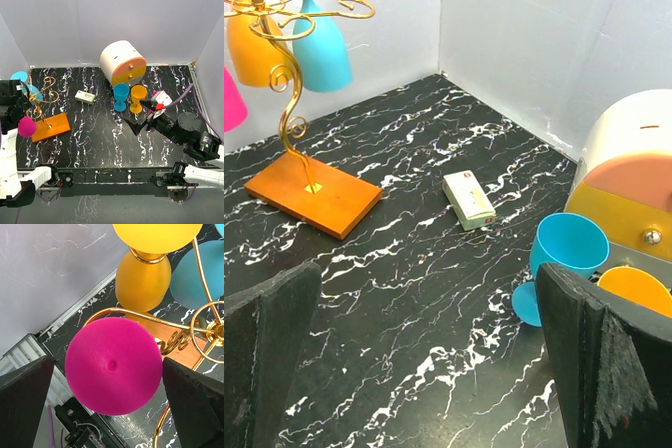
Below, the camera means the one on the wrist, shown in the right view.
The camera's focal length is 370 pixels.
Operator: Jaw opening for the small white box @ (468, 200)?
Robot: The small white box @ (468, 200) has a width of 0.059 m.
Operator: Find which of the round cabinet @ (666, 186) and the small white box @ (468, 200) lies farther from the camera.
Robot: Of the round cabinet @ (666, 186) and the small white box @ (468, 200), the one with the larger depth is the small white box.
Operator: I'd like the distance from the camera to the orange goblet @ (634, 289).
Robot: The orange goblet @ (634, 289) appears at a camera distance of 0.417 m.
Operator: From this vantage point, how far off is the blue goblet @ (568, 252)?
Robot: The blue goblet @ (568, 252) is at a depth of 0.480 m.
